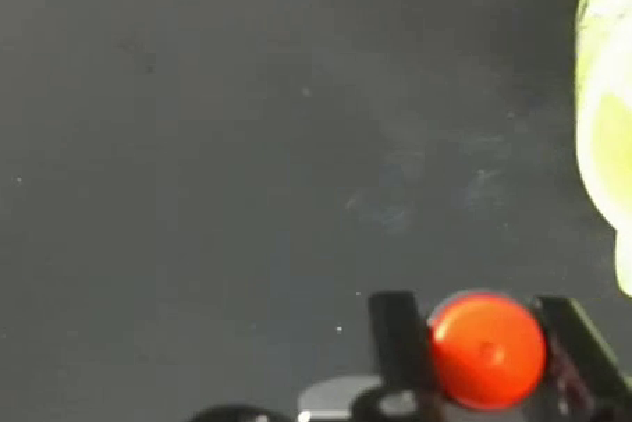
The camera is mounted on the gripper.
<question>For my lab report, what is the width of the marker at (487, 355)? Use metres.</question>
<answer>0.018 m.</answer>
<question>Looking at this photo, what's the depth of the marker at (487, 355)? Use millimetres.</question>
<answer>153 mm.</answer>
